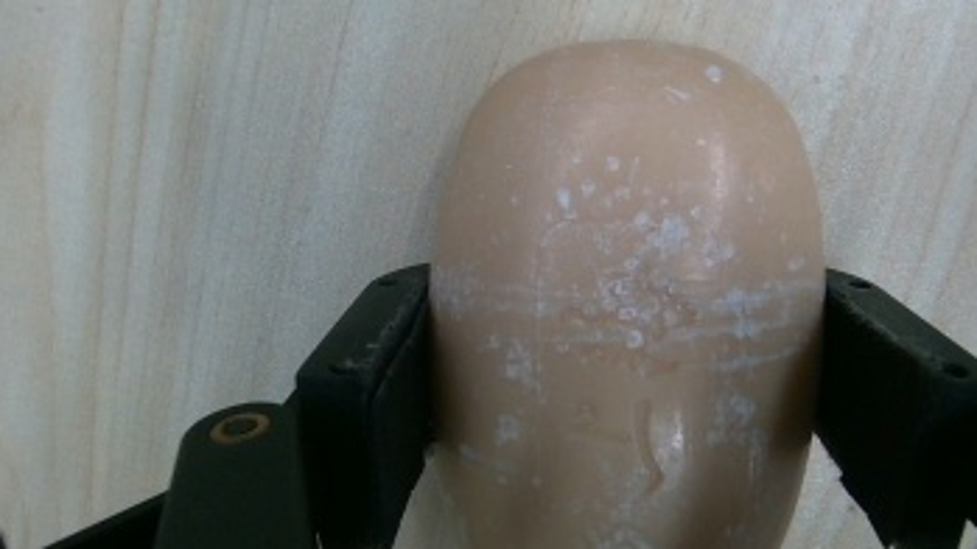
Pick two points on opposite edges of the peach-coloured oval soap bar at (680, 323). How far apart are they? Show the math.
Real size ≈ 5.1 cm
Opposite edges: (435, 323), (818, 323)
Size in the image = 818 − 435 = 383 px
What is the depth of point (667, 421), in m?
0.072
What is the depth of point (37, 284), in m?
0.107
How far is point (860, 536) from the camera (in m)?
0.113
